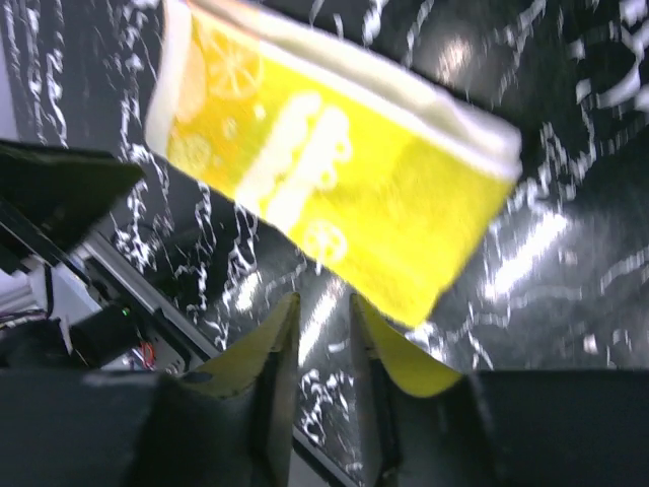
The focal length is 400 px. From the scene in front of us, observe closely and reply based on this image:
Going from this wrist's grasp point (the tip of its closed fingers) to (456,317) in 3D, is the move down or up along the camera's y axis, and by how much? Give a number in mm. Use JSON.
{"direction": "down", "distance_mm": 22}

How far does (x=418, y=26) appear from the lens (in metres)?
0.189

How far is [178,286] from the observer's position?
41.4 centimetres

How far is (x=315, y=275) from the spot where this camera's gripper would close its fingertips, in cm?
14.4

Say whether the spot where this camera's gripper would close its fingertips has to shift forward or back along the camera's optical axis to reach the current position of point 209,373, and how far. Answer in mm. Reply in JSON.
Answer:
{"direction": "back", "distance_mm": 75}

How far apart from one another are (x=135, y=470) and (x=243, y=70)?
9.48 inches

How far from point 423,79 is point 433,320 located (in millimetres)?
140

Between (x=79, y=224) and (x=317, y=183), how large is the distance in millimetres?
151

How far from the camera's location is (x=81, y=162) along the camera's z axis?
23.8 centimetres

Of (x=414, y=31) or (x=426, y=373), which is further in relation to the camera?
(x=414, y=31)

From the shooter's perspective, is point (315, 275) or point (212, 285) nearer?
point (315, 275)

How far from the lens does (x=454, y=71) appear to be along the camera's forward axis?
0.187 m

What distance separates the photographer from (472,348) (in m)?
0.241

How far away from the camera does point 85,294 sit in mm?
563

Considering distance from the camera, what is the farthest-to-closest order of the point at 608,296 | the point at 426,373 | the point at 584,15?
the point at 608,296
the point at 584,15
the point at 426,373

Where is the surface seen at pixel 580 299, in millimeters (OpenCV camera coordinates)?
(125, 26, 195)

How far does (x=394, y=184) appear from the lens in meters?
0.214

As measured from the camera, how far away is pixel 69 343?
0.423m

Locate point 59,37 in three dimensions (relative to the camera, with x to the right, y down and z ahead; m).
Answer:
(-0.250, -0.195, 0.364)

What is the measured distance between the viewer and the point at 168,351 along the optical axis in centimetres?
46.5

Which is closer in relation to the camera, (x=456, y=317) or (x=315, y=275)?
(x=456, y=317)

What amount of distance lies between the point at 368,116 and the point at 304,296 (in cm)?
15.2

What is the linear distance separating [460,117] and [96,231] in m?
0.452

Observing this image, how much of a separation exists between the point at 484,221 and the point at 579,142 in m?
0.053

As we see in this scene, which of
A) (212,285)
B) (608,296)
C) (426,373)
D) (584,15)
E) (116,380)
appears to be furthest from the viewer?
(212,285)

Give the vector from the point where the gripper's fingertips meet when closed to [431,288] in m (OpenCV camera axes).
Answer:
(0.060, 0.004, 0.075)

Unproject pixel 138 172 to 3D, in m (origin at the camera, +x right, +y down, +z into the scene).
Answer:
(-0.131, -0.052, 0.272)
